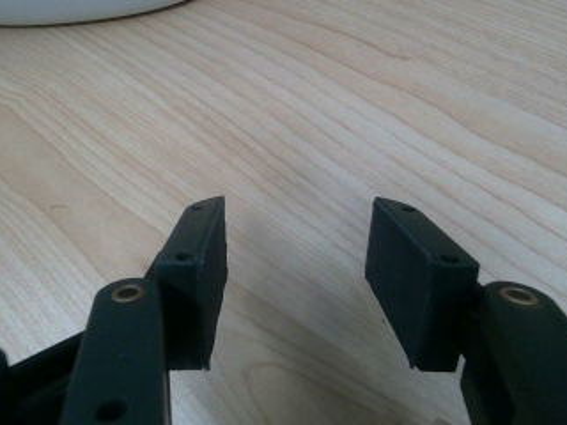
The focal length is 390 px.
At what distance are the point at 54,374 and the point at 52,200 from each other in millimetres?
96

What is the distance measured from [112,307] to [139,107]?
0.379 ft

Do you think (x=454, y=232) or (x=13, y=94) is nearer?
(x=454, y=232)

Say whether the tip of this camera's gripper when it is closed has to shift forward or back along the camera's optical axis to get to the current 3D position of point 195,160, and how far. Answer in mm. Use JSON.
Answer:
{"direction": "forward", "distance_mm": 30}

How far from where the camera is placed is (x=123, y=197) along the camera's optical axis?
137 millimetres

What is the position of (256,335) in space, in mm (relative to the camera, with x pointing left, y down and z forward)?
(8, 36, 113)

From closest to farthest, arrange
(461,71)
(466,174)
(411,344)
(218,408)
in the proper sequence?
(411,344) → (218,408) → (466,174) → (461,71)

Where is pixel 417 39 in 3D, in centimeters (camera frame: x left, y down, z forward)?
(-5.6, -7.2, 16.4)

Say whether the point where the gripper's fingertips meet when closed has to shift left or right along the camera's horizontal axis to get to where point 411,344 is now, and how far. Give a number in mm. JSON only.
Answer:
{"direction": "right", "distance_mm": 24}

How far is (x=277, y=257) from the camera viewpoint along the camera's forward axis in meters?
0.124

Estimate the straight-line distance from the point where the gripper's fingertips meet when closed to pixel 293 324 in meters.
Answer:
0.027

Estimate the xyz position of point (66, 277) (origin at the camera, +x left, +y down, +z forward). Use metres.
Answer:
(0.073, 0.022, 0.124)

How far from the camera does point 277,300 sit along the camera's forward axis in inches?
4.64

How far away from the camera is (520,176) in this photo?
0.133 m

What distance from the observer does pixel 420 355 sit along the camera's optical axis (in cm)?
7.7

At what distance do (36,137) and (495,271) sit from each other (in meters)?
0.176

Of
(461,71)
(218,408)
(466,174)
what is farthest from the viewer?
(461,71)

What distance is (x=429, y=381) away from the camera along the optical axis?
0.348ft

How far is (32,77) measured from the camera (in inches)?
6.65

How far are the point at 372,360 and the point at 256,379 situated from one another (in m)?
0.033

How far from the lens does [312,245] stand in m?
0.125

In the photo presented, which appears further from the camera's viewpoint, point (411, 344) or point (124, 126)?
point (124, 126)

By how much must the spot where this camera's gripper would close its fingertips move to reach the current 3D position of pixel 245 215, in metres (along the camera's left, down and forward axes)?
(0.015, -0.006, 0.019)

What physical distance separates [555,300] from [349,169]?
0.071m

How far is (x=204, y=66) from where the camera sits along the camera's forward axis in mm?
165

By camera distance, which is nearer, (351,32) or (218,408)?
(218,408)

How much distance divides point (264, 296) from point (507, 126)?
10.5 cm
